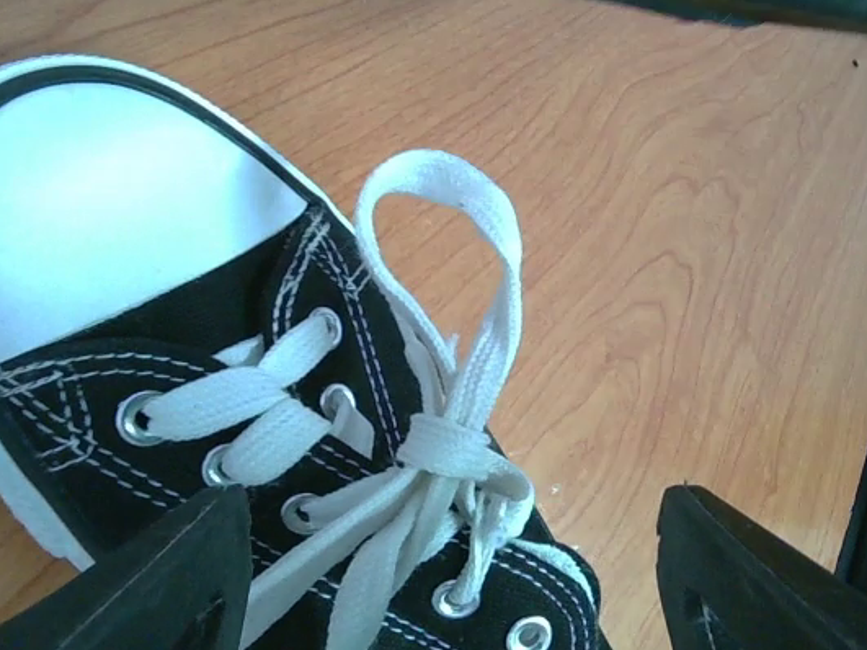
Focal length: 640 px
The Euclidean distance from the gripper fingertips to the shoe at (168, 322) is 2.5 inches.
